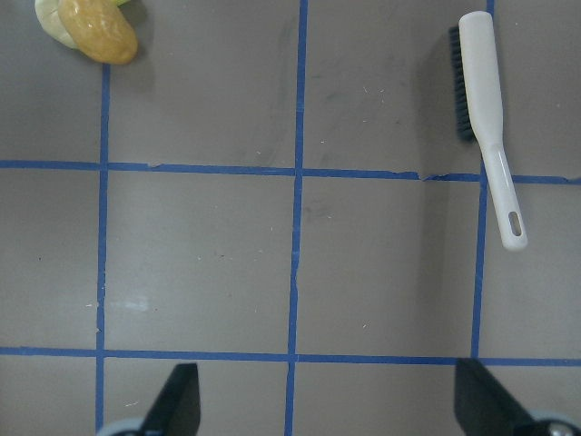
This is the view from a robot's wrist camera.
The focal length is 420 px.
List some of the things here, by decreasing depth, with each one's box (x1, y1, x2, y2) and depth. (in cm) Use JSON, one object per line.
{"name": "pale green vegetable", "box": [34, 0, 130, 49], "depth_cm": 49.3}
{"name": "white brush", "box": [450, 12, 527, 251], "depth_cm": 47.8}
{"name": "brown potato", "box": [58, 0, 138, 64], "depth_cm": 45.7}

